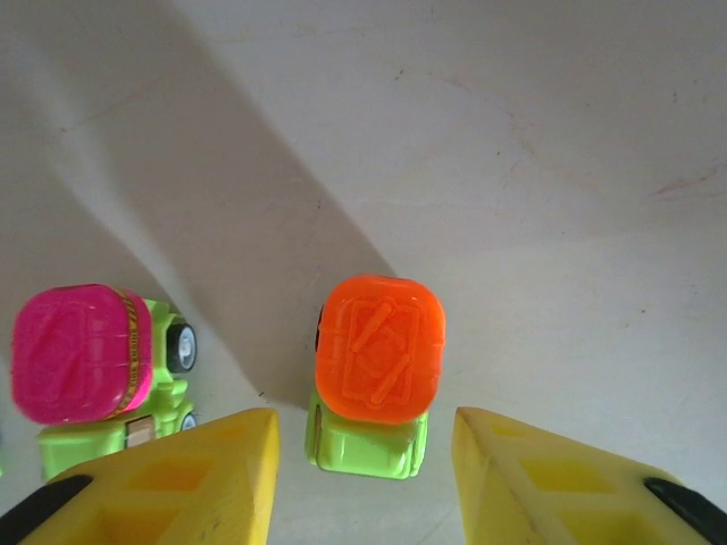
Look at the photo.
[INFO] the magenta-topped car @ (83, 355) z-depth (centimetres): 9.0
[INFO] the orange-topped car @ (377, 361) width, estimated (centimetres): 2.4
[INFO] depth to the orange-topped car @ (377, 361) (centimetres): 8.5
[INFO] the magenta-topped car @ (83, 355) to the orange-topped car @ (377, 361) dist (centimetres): 6.0
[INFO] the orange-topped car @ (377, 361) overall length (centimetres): 4.1
